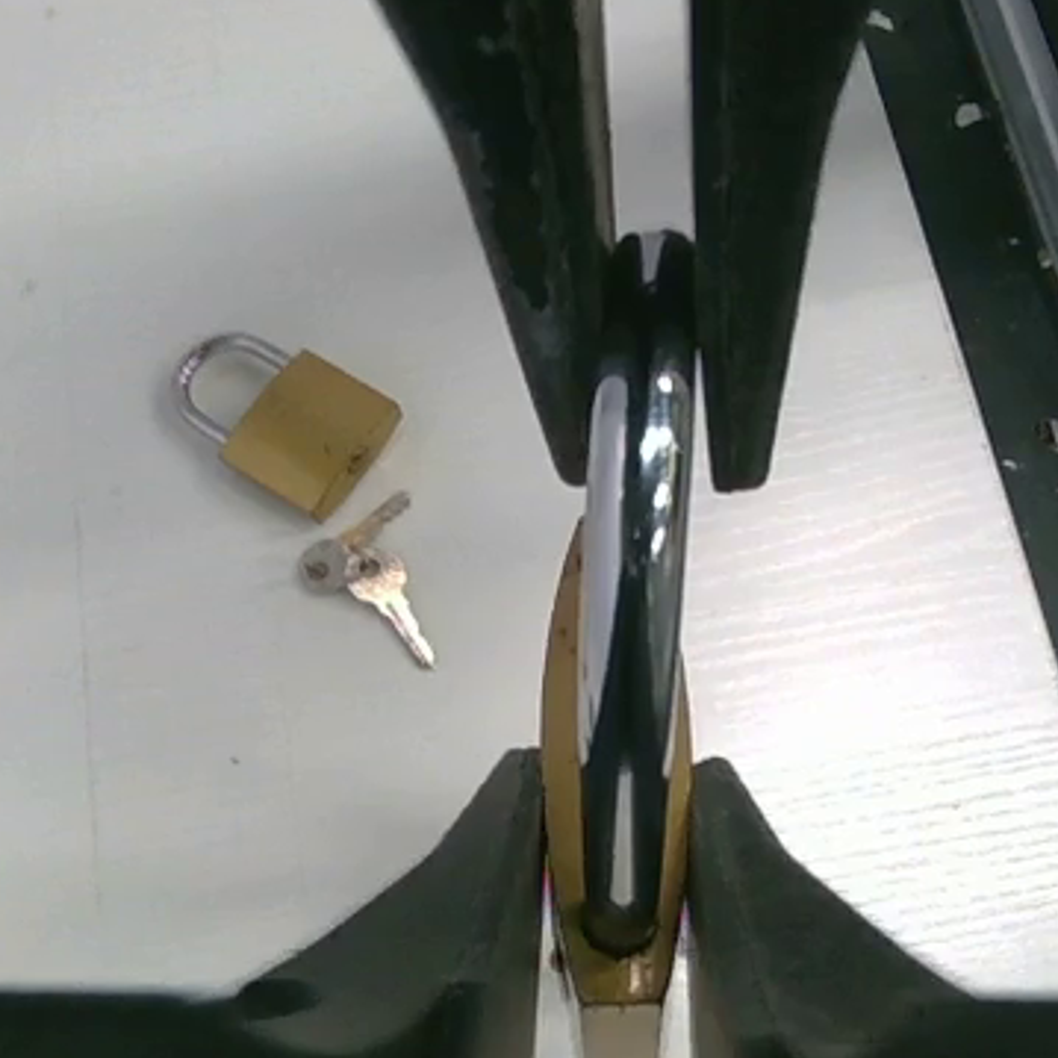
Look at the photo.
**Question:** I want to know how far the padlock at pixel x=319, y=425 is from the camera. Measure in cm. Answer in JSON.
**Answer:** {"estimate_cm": 29}

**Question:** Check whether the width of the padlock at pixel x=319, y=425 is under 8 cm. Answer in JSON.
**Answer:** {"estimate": true}

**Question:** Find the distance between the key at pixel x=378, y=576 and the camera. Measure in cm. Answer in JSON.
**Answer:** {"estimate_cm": 29}

